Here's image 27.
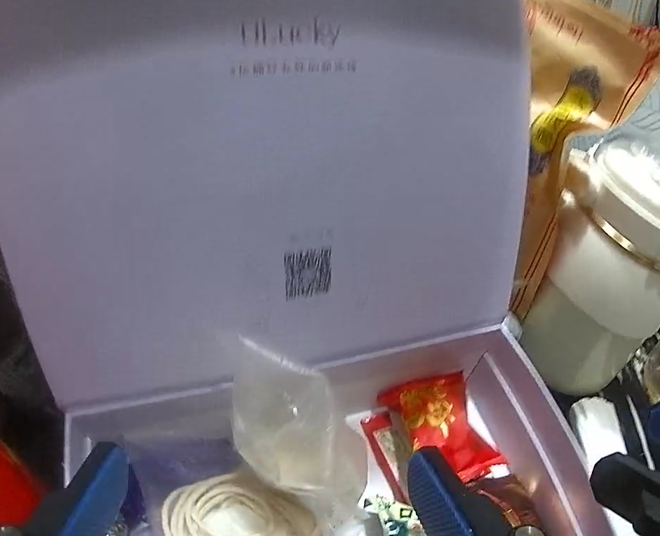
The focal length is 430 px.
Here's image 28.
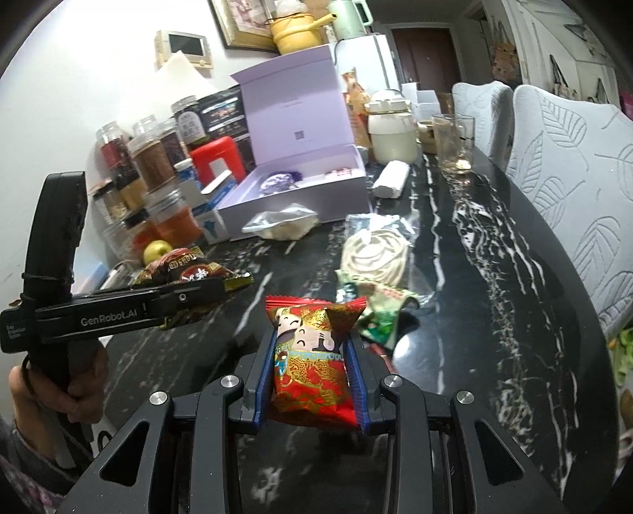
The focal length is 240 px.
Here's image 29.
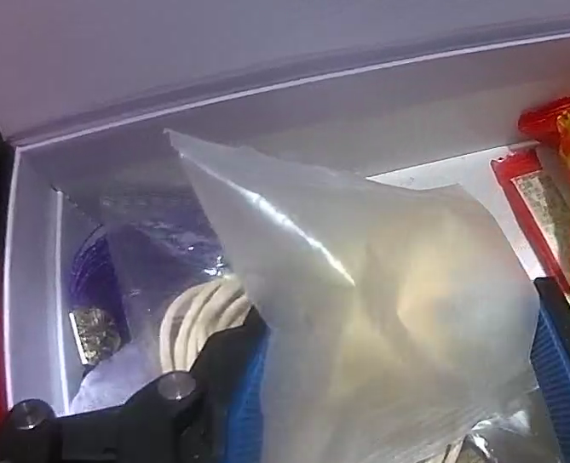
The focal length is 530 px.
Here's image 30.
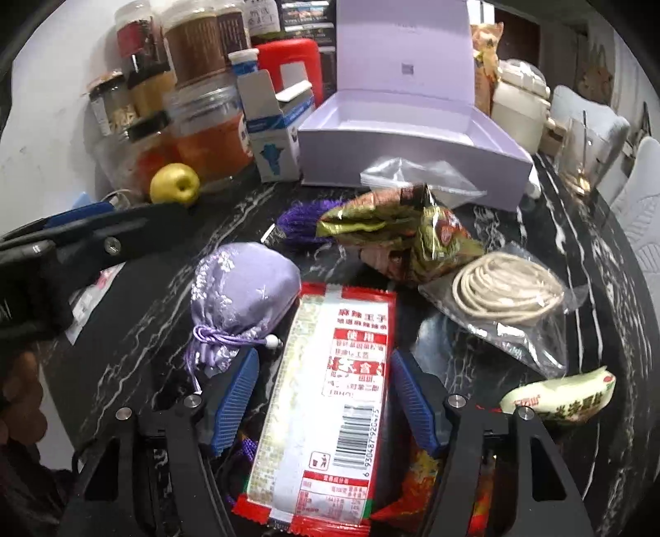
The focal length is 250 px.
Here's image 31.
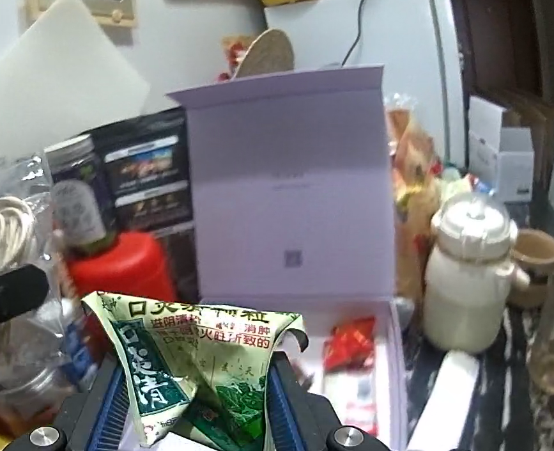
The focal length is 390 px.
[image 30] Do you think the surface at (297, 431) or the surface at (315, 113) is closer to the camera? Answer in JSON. {"answer": "surface at (297, 431)"}
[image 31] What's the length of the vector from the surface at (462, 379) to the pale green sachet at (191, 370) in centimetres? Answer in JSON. {"answer_cm": 33.0}
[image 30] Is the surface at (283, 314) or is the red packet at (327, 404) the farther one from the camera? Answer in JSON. {"answer": "surface at (283, 314)"}
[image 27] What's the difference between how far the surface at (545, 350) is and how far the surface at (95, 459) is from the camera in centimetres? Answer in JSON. {"answer_cm": 15.0}
